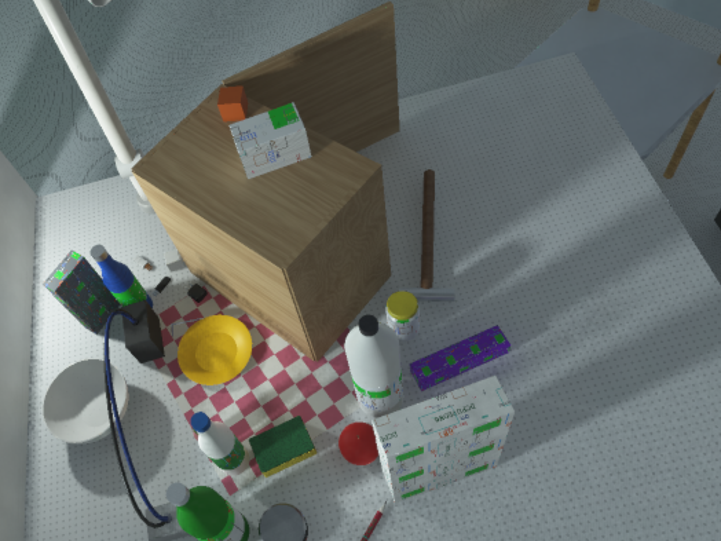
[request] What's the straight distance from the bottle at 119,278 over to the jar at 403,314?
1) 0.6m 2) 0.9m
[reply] 1
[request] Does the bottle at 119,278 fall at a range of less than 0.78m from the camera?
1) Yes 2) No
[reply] 2
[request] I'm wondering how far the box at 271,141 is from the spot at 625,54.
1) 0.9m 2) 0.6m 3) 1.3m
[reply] 3
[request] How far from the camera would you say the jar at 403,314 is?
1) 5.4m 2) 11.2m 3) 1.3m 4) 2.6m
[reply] 3
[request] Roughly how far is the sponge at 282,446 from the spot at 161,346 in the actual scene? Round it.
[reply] 0.4m
